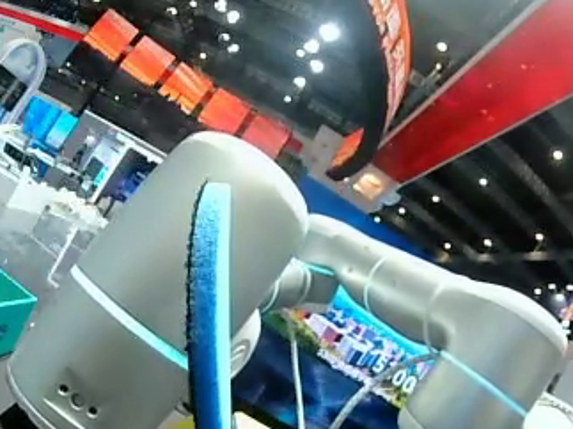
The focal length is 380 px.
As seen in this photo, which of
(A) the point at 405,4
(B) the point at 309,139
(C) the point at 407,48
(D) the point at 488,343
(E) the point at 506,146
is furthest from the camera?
(B) the point at 309,139

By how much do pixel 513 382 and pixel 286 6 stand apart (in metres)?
5.582

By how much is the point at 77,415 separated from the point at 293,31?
232.72 inches

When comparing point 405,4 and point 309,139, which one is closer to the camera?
point 405,4

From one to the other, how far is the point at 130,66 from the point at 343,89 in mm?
3834

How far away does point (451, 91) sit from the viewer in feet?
15.077

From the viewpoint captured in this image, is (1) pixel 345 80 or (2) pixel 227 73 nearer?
(1) pixel 345 80

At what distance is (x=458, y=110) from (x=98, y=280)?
17.932ft

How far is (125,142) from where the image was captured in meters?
6.326

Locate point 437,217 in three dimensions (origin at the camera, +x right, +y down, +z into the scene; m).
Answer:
(3.181, -0.039, 7.503)

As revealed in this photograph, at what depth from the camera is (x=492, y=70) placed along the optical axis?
12.725ft

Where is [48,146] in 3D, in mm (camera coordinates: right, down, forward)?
(-4088, -1377, 5614)

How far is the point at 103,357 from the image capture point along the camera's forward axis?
14.6cm

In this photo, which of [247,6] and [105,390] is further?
[247,6]

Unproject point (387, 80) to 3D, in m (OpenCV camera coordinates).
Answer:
(1.380, -1.828, 4.732)

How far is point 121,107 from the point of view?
21.307 ft

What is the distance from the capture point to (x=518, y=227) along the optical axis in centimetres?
630.9

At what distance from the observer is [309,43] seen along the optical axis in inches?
211.24

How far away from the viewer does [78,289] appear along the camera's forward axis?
0.513 feet

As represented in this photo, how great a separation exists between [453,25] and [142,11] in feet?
17.200

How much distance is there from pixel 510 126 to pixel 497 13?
155.4 centimetres

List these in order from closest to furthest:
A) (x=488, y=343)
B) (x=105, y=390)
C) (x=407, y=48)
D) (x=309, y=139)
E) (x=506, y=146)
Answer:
(x=105, y=390) < (x=488, y=343) < (x=407, y=48) < (x=506, y=146) < (x=309, y=139)

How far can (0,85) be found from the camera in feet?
13.507
